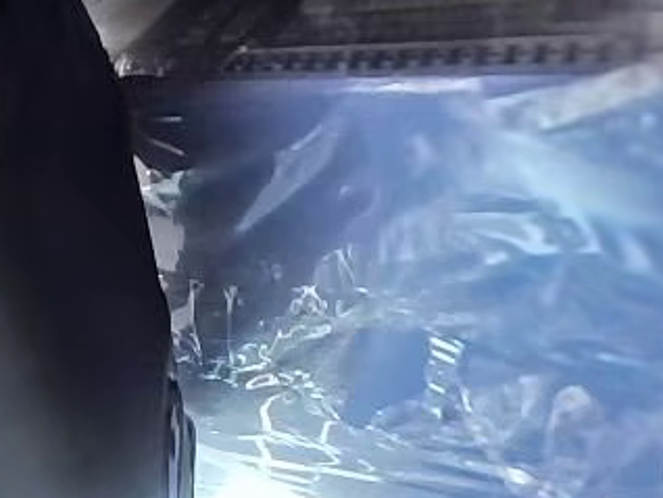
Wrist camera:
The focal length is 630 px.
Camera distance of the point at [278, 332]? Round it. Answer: ~0.10 m
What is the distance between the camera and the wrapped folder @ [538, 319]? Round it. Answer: ~0.08 m
